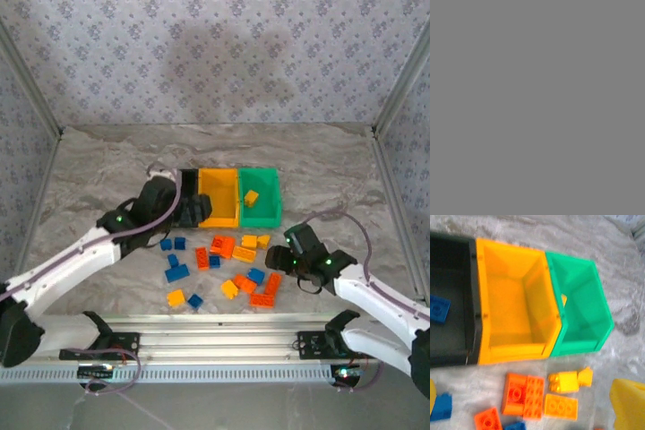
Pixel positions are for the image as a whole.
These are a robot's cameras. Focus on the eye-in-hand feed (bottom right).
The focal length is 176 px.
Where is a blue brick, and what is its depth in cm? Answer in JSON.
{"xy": [436, 309], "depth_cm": 26.0}
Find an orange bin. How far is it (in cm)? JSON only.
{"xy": [517, 350], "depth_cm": 26.8}
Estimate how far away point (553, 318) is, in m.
0.274
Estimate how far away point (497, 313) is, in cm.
31.6
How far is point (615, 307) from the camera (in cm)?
46.9
